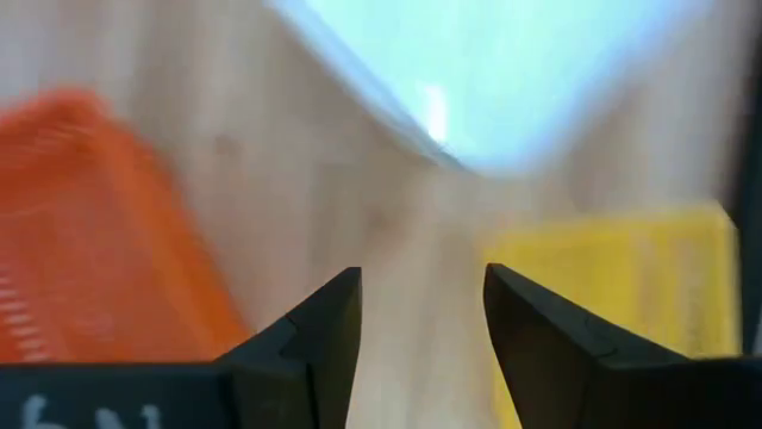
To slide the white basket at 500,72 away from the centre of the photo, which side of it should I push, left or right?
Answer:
left
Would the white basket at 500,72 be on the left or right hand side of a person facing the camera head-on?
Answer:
left
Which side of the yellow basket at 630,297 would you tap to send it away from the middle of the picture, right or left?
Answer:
left
